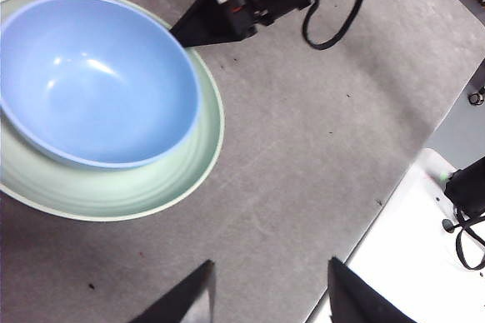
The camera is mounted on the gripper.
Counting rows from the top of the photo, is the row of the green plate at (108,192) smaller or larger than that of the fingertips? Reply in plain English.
The row number is smaller for the green plate at (108,192).
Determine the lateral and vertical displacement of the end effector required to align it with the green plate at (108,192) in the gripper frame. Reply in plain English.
To line the gripper up with the green plate at (108,192) in its own frame, it should move 0.133 m left and 0.046 m down.
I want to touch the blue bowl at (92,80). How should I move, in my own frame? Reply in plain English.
To get to the blue bowl at (92,80): 0.157 m left, 0.036 m up and 0.233 m forward.
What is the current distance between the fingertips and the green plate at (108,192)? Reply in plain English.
I'd put it at 0.227 m.
